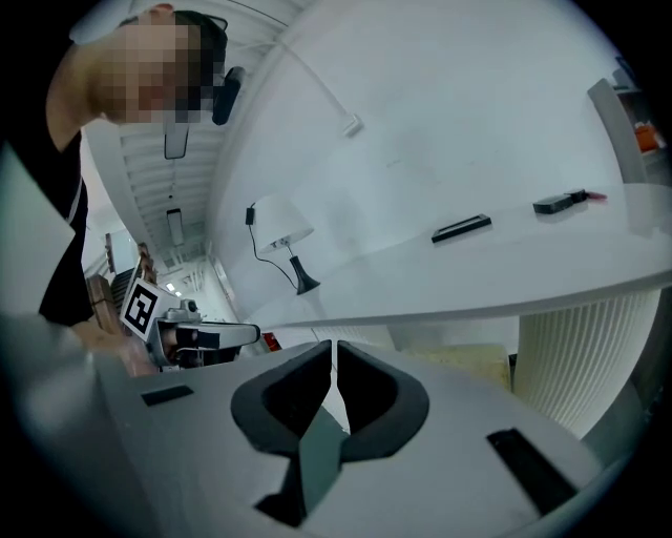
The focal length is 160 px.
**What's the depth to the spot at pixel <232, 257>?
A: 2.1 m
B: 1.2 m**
A

